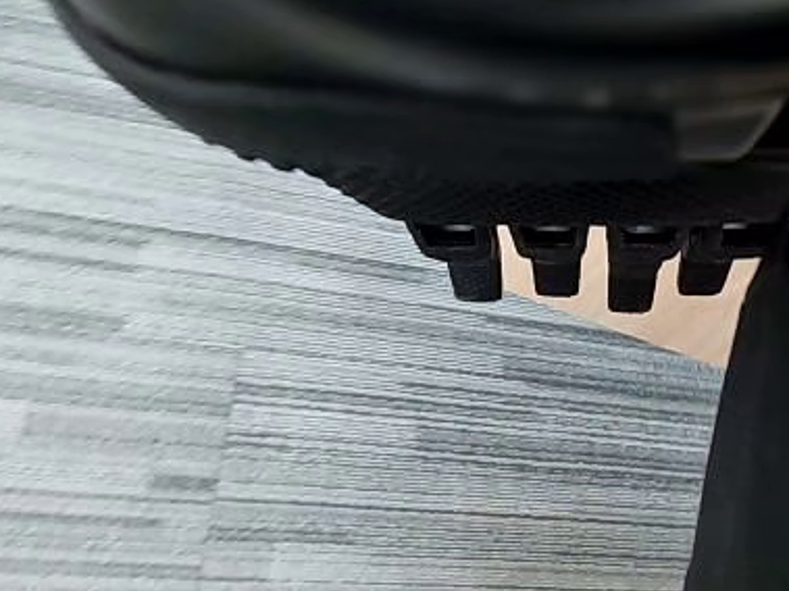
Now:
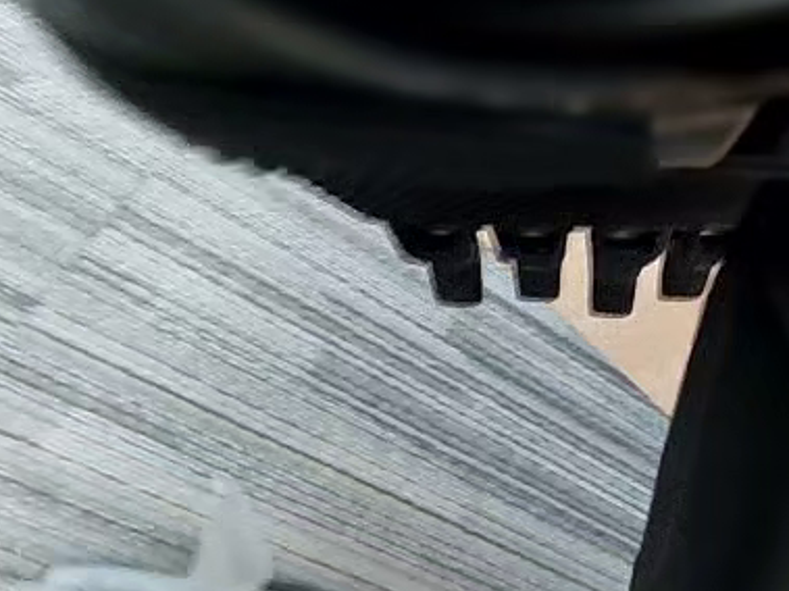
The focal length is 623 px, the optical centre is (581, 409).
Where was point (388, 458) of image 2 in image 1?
[499, 489]
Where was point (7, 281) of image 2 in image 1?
[189, 474]
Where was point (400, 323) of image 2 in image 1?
[465, 379]
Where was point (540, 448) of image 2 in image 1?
[613, 431]
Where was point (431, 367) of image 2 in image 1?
[503, 403]
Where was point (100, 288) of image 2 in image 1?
[250, 450]
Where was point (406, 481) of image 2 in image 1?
[520, 500]
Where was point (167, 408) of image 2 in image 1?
[333, 517]
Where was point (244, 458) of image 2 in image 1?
[400, 531]
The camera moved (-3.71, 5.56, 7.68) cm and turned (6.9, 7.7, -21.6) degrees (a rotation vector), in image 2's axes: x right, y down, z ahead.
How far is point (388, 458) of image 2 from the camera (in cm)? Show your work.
Match in image 1: (499, 489)
Lens distortion: small
Without the rotation = (499, 489) rotated by (-6.9, -7.7, 21.6) degrees = (371, 515)
Disparity in y = 515 − 458 = 57 px
Pixels from centre = 515 − 409 = 106 px
Depth = (focal length × move down − pixels from centre × move ahead) / disparity = (623 × 5.56 − 106 × 7.68) / 57 = (3463.88 − 814.08) / 57 = 2649.8 / 57 = 46.5 cm
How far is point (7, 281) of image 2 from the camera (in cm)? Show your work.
Match in image 1: (189, 474)
Lens distortion: small
Without the rotation = (189, 474) rotated by (-6.9, -7.7, 21.6) degrees = (49, 376)
Disparity in y = 376 − 281 = 95 px
Pixels from centre = 376 − 409 = -33 px
Depth = (focal length × move down − pixels from centre × move ahead) / disparity = (623 × 5.56 − (-33) × 7.68) / 95 = (3463.88 − (-253.44)) / 95 = 3717.32 / 95 = 39.1 cm
